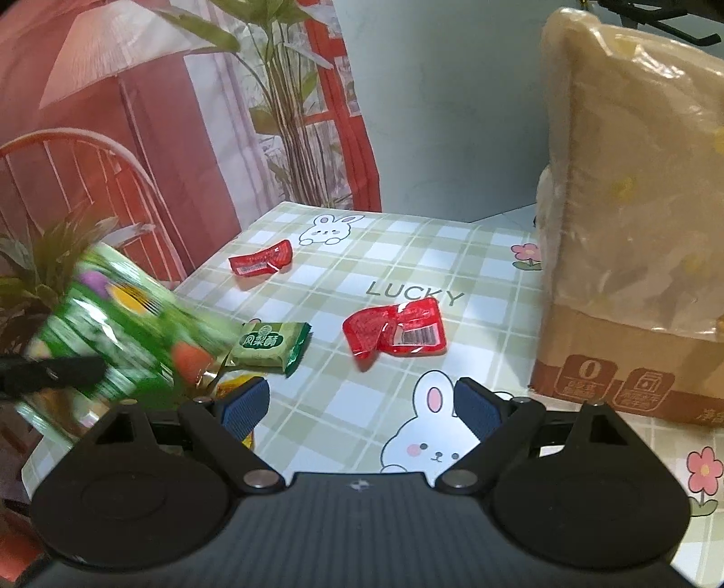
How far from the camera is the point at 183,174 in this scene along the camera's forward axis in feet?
1.39

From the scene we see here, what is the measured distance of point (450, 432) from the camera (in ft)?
0.67

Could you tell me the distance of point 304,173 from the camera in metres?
0.62

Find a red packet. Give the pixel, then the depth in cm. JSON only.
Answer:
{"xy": [396, 328], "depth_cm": 27.6}

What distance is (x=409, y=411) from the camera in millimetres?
223

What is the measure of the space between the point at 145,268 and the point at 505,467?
19.34 inches

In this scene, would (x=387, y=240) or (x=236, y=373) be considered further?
(x=387, y=240)

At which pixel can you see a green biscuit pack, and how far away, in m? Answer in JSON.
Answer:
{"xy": [272, 348], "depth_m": 0.269}

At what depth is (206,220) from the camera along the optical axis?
48.0cm

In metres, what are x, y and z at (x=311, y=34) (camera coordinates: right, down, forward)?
(-0.097, -0.519, 0.514)

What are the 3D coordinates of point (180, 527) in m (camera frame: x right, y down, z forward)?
(-0.028, 0.036, 0.039)

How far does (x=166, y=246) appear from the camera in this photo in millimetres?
434

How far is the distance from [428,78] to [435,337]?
1017mm

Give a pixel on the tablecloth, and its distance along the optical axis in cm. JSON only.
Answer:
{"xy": [407, 253], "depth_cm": 36.8}

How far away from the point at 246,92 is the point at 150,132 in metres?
0.18

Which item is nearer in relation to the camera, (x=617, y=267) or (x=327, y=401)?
(x=617, y=267)

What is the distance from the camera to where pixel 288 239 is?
447 millimetres

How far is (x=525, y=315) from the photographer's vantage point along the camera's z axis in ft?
0.87

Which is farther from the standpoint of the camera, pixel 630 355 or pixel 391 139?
pixel 391 139
